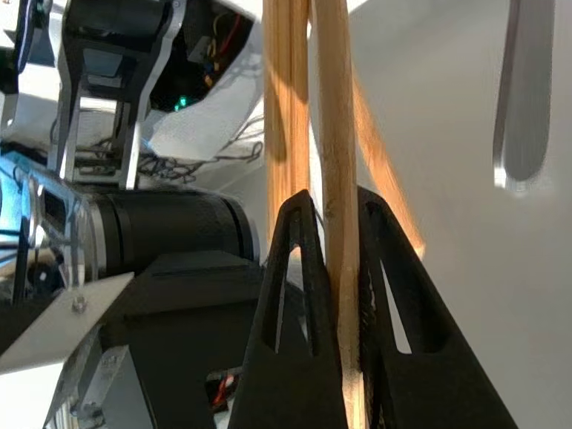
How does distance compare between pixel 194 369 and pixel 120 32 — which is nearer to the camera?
pixel 194 369

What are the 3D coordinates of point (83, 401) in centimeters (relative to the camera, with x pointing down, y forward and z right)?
(17.0, 43.2, -18.4)

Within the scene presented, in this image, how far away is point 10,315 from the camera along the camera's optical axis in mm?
338

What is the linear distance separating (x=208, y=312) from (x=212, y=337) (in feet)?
0.073

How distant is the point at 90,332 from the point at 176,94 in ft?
1.923

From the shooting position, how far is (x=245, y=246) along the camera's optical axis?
19.84 inches

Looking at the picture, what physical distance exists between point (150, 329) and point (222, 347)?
2.34 inches

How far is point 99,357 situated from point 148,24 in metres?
0.492

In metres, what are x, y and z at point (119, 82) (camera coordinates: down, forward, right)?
(-0.201, 0.738, -0.253)

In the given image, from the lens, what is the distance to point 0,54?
68.7 centimetres

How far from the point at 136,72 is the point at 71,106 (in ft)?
0.355

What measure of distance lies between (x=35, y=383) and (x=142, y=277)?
0.360 ft

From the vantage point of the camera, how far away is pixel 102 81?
726 mm

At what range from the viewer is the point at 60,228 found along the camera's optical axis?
0.639 m

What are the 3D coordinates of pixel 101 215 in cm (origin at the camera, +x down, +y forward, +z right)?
(0.1, 45.4, -17.4)

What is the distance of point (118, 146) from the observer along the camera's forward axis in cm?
80.5

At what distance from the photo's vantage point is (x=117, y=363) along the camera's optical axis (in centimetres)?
37.4

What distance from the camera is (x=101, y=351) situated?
0.360m

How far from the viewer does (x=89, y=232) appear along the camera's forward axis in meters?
0.449
